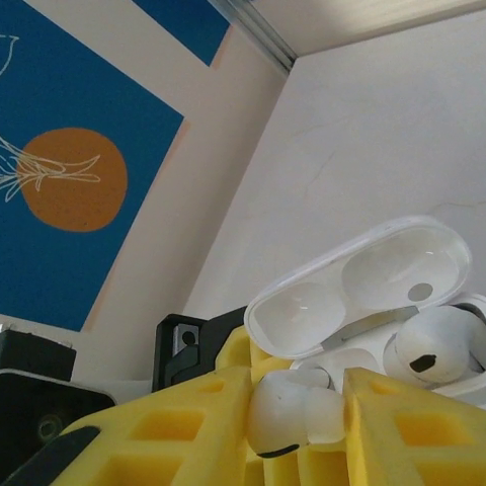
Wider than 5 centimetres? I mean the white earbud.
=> nope
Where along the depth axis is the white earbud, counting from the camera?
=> 8.2 centimetres
